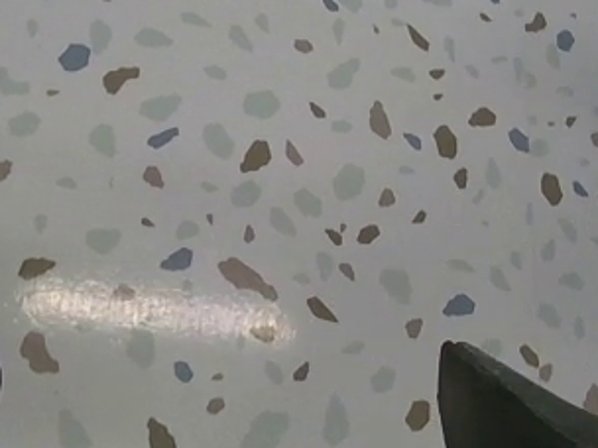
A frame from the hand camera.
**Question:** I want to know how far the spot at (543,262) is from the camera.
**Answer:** Approx. 423 mm.

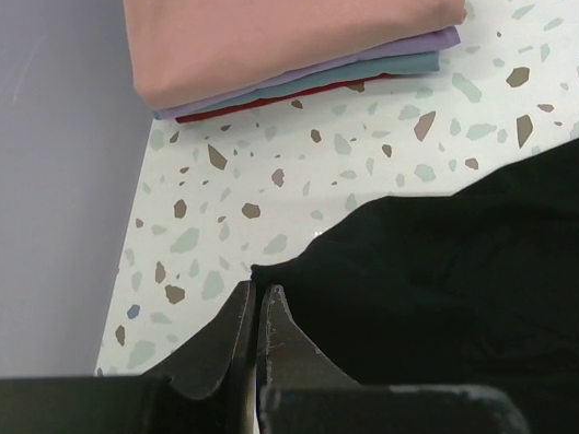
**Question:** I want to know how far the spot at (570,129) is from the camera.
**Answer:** Approx. 319 mm.

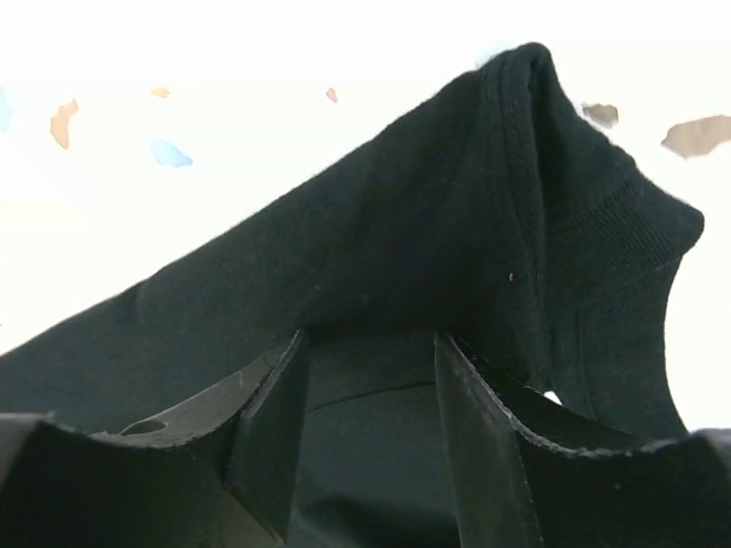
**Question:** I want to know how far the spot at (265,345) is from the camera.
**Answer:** Approx. 160 mm.

